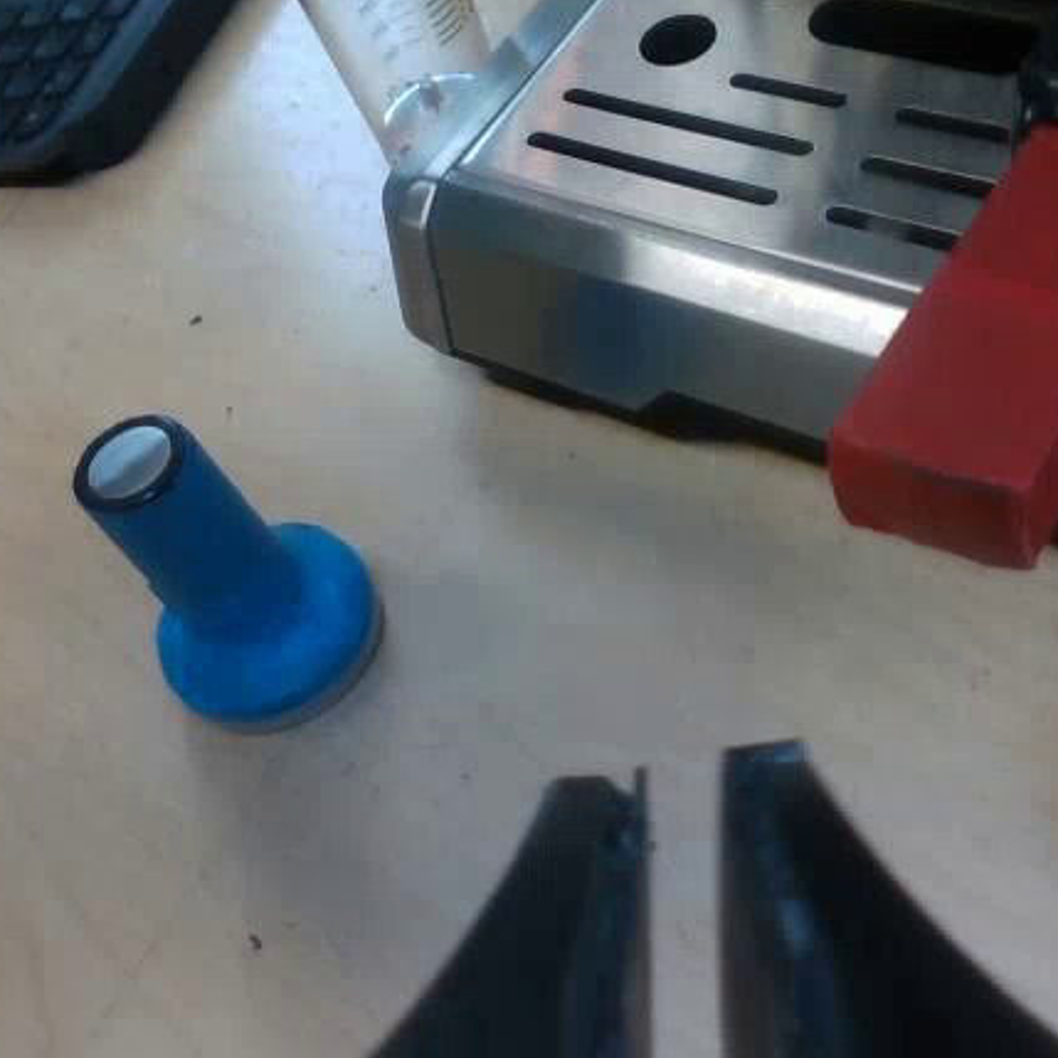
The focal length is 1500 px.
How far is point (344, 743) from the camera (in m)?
0.334
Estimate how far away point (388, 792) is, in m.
0.324
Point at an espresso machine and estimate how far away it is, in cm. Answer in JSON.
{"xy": [662, 284], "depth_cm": 31.9}
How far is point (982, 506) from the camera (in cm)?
14.5
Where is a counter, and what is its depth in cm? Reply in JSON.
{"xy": [588, 630], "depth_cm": 33.6}
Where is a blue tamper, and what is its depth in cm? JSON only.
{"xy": [242, 580], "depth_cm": 32.1}
